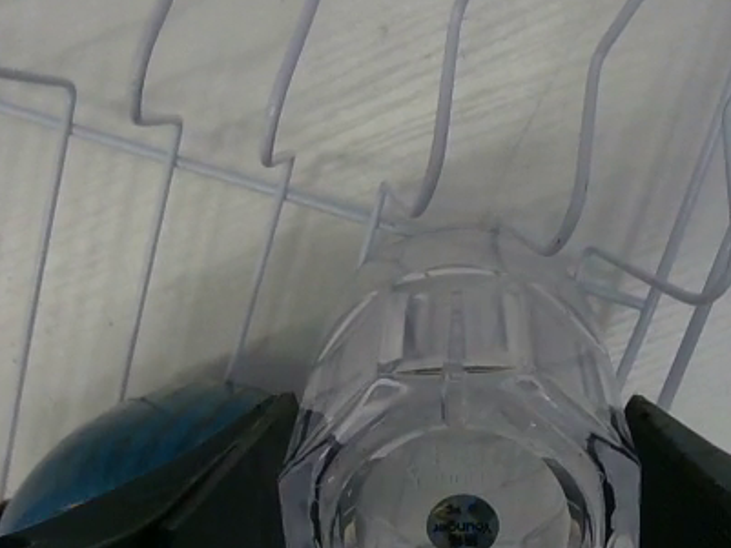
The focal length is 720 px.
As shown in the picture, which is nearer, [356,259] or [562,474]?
[562,474]

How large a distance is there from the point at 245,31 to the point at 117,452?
12.6 centimetres

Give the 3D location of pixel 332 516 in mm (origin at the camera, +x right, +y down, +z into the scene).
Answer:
(-5, 39, 117)

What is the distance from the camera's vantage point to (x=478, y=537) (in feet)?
0.39

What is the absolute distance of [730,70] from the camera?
205 mm

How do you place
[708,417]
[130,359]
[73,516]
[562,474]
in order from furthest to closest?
[130,359], [708,417], [562,474], [73,516]

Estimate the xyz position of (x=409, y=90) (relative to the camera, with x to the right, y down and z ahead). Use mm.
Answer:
(14, -55, 219)

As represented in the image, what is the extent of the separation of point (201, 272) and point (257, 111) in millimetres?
53

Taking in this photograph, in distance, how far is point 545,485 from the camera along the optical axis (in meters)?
0.11

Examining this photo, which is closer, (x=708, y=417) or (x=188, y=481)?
(x=188, y=481)

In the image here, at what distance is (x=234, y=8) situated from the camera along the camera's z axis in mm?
222

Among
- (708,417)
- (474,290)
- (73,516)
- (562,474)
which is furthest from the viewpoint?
(708,417)

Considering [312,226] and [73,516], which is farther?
[312,226]

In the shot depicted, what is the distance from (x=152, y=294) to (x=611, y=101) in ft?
0.51

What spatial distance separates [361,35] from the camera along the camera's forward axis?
0.22 meters

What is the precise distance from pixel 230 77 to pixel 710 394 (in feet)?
0.60

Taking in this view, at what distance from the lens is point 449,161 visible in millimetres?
221

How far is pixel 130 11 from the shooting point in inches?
8.89

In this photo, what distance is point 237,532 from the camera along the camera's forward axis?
0.344ft

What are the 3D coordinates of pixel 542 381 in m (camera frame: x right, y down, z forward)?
(0.029, 0.018, 0.115)

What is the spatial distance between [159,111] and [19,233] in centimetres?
6.0

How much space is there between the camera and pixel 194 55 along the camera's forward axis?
0.23 m

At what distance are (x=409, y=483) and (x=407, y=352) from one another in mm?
22
